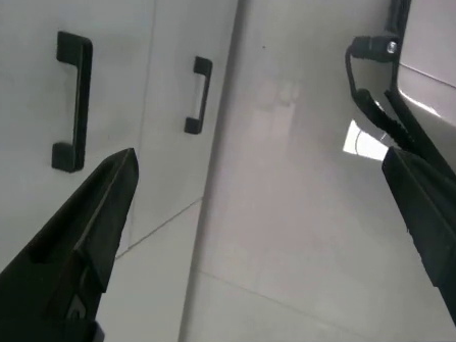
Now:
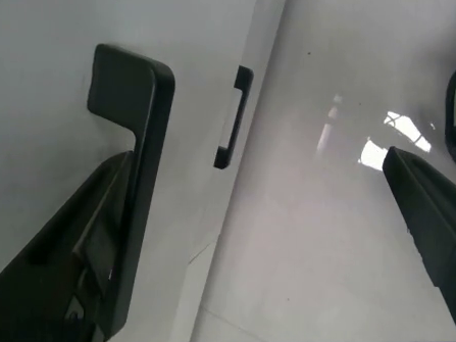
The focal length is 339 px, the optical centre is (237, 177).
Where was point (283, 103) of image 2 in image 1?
[246, 90]
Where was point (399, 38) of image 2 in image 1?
[329, 30]
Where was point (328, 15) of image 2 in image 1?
[274, 17]
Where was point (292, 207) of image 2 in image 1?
[262, 174]
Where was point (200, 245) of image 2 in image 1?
[188, 202]
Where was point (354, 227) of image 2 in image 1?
[313, 184]
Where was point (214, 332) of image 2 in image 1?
[210, 290]
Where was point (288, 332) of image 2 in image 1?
[270, 280]
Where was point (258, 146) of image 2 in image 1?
[230, 127]
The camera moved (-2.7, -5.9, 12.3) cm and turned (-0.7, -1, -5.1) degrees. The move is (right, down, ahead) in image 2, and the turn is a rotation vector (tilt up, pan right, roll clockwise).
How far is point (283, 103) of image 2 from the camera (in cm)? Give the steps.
Same point in image 1: (246, 90)
Lens distortion: small
Without the rotation = (246, 90) rotated by (0.7, 1, 5.1) degrees = (260, 87)
Disparity in x = 260 - 283 = -23 px
Pixels from centre = 260 - 237 = 23 px
Depth = (focal length · move right - pixels from centre · move ahead) / disparity = (339 · (-2.7) - 23 · 12.3) / (-23) = (-915.3 - 282.9) / (-23) = -1198.2 / (-23) = 52.1 cm
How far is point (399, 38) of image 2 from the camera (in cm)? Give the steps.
Same point in image 1: (329, 30)
Lens distortion: small
Without the rotation = (329, 30) rotated by (0.7, 1, 5.1) degrees = (349, 33)
Disparity in x = 349 - 399 = -50 px
Pixels from centre = 349 - 237 = 112 px
Depth = (focal length · move right - pixels from centre · move ahead) / disparity = (339 · (-2.7) - 112 · 12.3) / (-50) = (-915.3 - 1377.6) / (-50) = -2292.9 / (-50) = 45.9 cm
